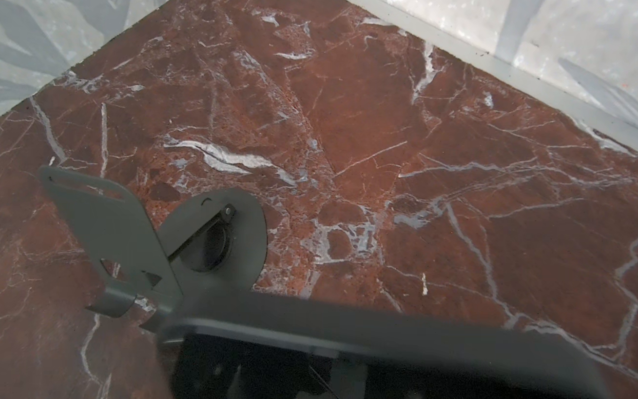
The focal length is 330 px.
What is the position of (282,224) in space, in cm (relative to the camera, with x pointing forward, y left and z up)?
(23.4, 2.4, -1.5)

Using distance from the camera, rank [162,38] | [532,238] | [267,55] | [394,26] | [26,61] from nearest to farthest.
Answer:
[532,238], [394,26], [267,55], [162,38], [26,61]

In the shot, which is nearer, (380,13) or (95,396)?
(95,396)

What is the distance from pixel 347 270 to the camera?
0.209 metres

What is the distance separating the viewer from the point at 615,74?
0.207 m

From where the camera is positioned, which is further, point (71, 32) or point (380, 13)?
point (71, 32)

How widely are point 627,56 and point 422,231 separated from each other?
0.179 metres

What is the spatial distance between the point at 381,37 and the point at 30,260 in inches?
12.58

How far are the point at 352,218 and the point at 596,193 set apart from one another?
0.515ft

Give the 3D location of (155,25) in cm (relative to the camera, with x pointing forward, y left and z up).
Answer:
(37.0, 17.2, 17.4)

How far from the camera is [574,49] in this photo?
218 mm

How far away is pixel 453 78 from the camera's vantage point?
0.822 feet

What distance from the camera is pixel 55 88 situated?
0.358 m

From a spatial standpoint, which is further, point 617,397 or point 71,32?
point 71,32

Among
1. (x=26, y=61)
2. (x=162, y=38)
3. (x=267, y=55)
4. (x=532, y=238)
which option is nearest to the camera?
(x=532, y=238)

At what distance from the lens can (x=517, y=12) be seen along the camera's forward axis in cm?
23.4

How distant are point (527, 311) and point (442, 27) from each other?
0.809 ft

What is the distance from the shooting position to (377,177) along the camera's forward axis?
0.230 meters

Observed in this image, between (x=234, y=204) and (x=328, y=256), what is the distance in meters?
0.082

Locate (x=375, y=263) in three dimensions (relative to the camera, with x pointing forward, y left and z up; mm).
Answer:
(206, -36, -37)

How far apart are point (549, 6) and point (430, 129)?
4.64 inches

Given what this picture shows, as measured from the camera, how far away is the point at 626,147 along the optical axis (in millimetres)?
194

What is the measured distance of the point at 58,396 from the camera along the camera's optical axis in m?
0.222
